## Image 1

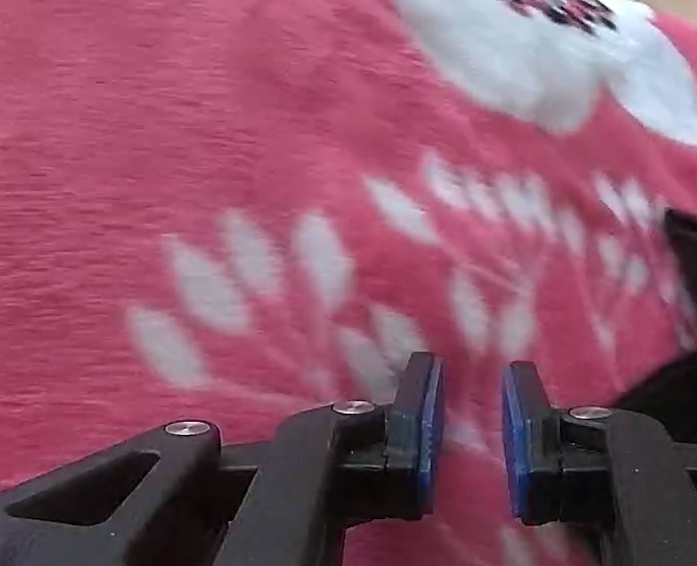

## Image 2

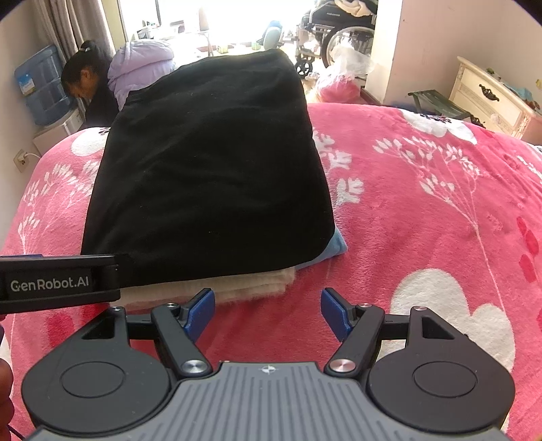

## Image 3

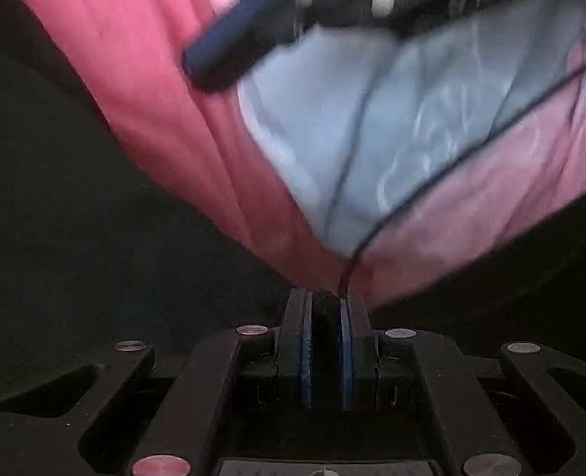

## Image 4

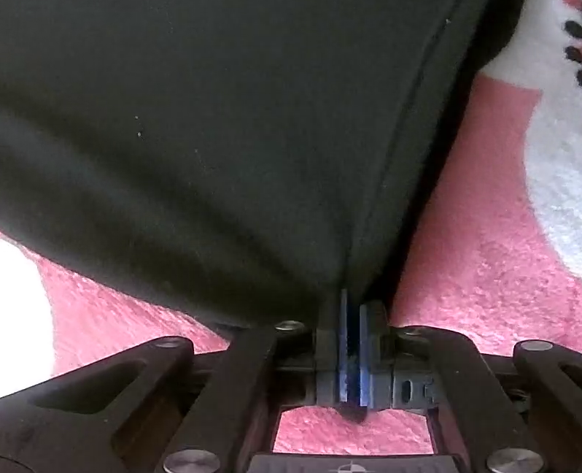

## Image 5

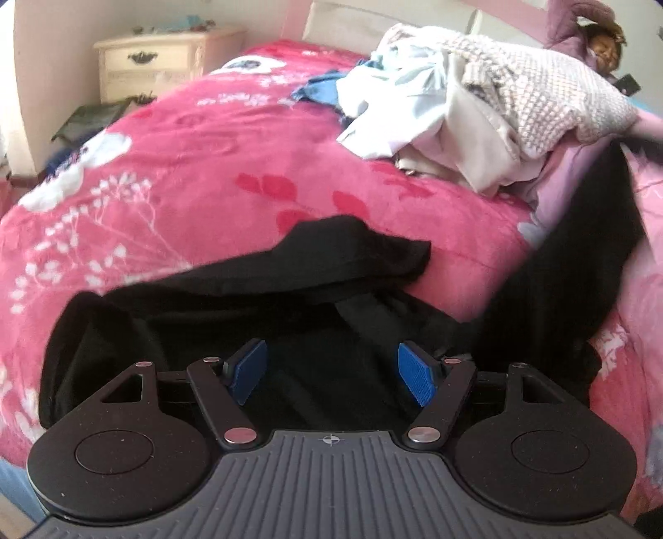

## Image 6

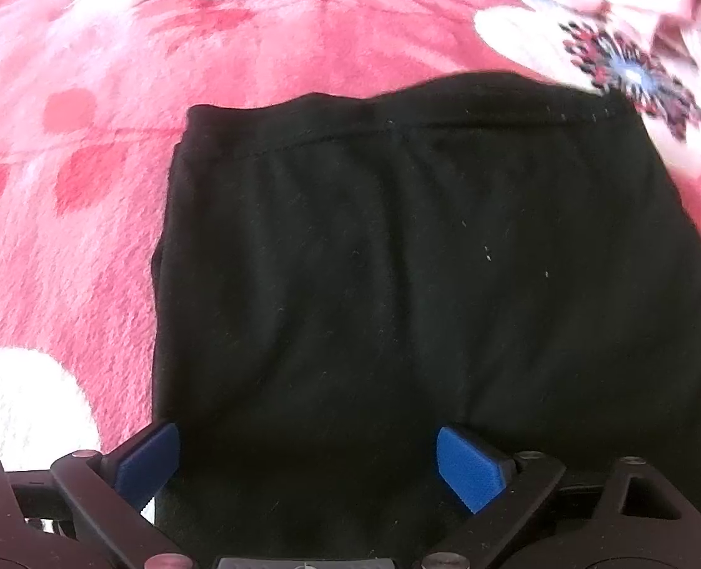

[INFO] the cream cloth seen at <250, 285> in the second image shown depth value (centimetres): 18.6
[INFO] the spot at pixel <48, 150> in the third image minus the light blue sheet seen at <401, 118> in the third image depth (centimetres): -7.2
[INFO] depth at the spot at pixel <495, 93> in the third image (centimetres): 26.0
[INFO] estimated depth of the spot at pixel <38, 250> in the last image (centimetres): 18.6
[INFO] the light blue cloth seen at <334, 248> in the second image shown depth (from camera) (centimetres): 21.4
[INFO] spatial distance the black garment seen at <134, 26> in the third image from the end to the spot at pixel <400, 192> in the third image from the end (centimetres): 12.8
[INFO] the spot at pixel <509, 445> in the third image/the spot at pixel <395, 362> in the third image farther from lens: spot at pixel <395, 362> in the third image
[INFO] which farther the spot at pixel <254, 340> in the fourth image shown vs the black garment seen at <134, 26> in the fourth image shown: black garment seen at <134, 26> in the fourth image shown
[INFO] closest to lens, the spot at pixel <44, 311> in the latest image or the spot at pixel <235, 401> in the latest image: spot at pixel <235, 401> in the latest image
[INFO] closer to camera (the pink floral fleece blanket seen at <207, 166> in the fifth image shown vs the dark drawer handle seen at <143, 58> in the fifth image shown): pink floral fleece blanket
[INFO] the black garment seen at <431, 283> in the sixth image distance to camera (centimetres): 16.7
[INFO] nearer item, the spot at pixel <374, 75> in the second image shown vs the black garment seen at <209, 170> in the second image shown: black garment seen at <209, 170> in the second image shown
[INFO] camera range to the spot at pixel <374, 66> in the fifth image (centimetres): 49.0
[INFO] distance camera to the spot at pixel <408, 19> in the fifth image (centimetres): 87.0
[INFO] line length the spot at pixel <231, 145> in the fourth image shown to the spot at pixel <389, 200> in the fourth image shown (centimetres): 5.7
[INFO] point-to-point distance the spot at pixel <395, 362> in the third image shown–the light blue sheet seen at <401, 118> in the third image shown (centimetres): 18.6
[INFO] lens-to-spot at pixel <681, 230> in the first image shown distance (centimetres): 24.4
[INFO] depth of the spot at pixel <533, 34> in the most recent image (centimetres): 29.3
